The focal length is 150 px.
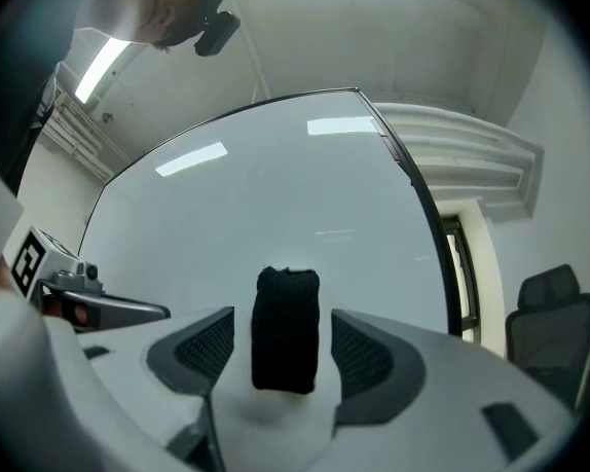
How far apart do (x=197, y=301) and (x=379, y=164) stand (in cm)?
31.0

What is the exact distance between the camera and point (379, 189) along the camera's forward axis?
0.182m

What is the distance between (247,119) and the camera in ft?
0.994

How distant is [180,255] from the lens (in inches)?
7.83

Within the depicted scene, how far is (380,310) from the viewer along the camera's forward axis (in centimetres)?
14.3

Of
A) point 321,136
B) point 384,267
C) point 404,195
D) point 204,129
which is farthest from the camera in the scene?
point 204,129

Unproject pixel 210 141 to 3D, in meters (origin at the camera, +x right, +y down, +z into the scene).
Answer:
(-0.196, -0.222, 0.299)

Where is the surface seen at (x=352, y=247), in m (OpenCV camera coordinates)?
(0.062, 0.012, 0.164)

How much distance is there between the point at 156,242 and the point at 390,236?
357 millimetres

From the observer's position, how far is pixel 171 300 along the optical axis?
0.575 feet

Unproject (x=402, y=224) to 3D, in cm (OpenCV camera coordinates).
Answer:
(12.4, -1.3, 16.1)

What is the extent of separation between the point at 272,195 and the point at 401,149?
0.212 metres

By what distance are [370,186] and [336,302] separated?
0.482 ft

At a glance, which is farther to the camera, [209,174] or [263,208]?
[209,174]

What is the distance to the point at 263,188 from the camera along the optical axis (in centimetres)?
21.4

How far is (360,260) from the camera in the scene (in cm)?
15.7

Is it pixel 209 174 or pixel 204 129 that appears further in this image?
pixel 204 129

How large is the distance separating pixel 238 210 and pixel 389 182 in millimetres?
207

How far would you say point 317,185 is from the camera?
20.0 cm

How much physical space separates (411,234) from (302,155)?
0.610 ft

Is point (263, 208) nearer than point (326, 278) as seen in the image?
No

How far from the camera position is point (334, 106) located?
0.266 meters

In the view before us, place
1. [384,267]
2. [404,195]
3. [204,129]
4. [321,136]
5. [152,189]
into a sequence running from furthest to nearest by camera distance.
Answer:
[204,129] → [152,189] → [321,136] → [404,195] → [384,267]
